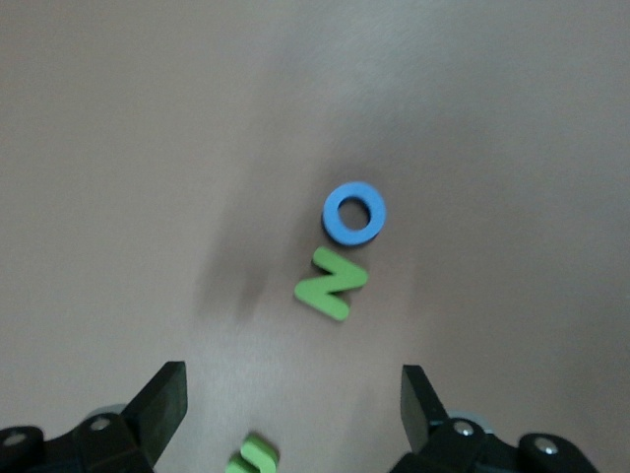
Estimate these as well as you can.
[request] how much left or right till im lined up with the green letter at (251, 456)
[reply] Left: 2.6 centimeters.
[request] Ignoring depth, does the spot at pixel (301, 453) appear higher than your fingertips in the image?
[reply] No.
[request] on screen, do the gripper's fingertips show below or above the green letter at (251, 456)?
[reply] Above.
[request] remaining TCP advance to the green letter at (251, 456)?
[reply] 3.6 centimeters.
